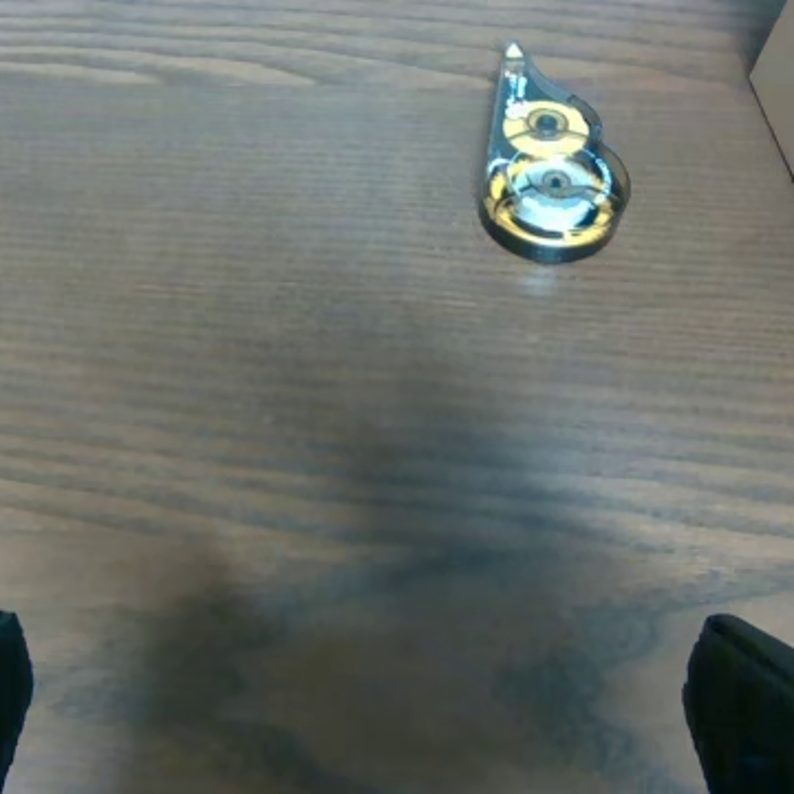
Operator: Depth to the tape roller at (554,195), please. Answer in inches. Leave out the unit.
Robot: 9.0
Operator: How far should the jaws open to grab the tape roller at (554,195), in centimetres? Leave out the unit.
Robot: 4.5
